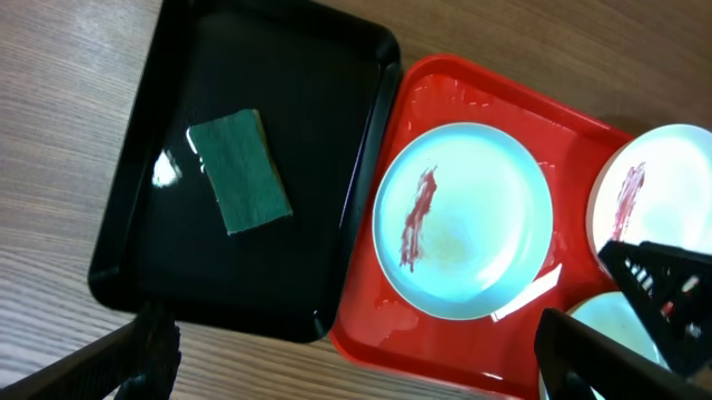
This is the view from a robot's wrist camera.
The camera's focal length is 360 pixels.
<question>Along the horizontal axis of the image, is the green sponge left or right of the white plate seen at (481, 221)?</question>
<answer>left</answer>
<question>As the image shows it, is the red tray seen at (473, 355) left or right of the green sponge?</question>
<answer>right</answer>
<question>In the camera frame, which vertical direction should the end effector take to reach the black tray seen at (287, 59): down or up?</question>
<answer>up</answer>
